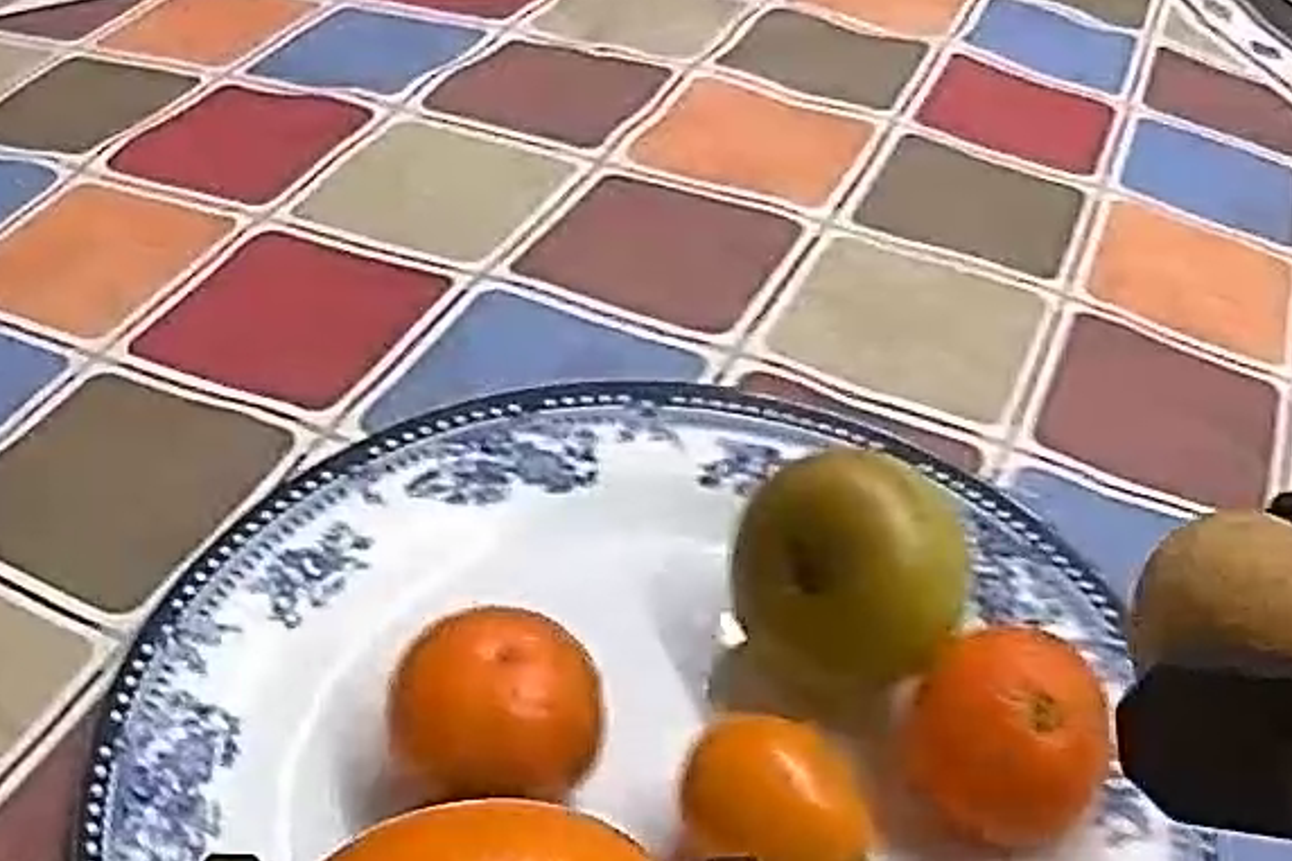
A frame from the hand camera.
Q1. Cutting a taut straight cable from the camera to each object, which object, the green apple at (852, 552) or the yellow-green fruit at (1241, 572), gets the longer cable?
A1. the green apple

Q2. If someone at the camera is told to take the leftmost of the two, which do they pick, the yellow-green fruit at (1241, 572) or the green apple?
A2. the green apple

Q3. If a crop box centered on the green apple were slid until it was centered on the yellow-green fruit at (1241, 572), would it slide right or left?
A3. right

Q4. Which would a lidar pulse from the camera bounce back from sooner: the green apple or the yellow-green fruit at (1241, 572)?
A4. the yellow-green fruit

